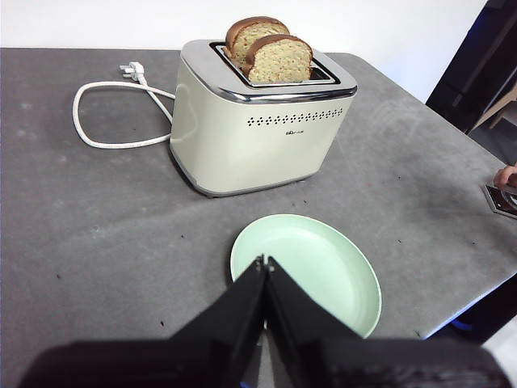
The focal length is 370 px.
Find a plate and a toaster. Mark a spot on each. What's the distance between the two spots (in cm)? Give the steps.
Plate: at (324, 262), depth ≈ 50.8 cm
Toaster: at (245, 137), depth ≈ 47.2 cm
Gap in the image plane ≈ 20.0 cm
Depth gap = 50.8 - 47.2 = 3.6 cm
Total distance = sqrt(gap in the image plane^2 + depth gap^2) = sqrt(20.0^2 + 3.6^2) = 20.3 cm
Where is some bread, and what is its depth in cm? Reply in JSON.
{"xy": [277, 58], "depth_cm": 46.9}
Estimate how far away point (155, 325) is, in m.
0.394
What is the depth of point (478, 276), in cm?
58.7
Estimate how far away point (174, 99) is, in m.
0.717
